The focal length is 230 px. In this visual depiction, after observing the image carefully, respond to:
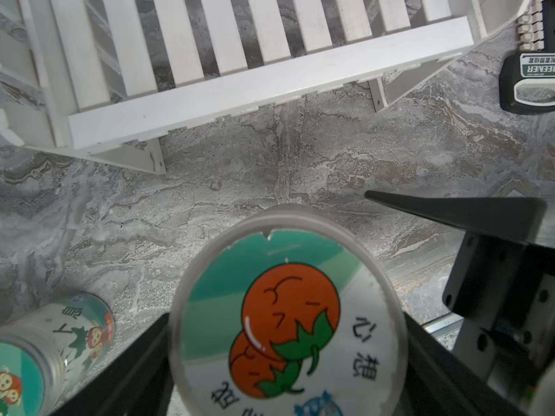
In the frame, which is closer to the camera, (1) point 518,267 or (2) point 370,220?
(1) point 518,267

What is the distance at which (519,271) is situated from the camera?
0.122 meters

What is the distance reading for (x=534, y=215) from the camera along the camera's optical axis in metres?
0.109

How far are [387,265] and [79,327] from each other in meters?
0.347

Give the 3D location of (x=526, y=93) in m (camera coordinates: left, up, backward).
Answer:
(-0.330, 0.142, -0.290)

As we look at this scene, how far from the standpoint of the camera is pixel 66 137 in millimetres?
137

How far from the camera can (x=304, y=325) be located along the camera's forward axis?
0.283 feet

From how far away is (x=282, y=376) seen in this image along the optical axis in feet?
0.282

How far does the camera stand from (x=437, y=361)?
67 millimetres

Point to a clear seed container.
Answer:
(287, 317)

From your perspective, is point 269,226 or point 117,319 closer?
point 269,226

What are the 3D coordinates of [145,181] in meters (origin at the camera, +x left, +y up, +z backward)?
(0.156, 0.031, -0.282)

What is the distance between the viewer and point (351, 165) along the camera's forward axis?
0.294 meters

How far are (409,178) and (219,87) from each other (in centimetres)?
26.3

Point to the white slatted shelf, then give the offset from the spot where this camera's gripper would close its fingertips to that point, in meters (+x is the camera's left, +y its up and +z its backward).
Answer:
[245,86], offset (0.023, 0.117, -0.046)

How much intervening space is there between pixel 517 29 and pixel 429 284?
0.347 metres

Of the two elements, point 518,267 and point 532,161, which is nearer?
point 518,267

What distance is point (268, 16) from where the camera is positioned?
0.154 metres

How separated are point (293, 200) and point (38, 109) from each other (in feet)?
0.744
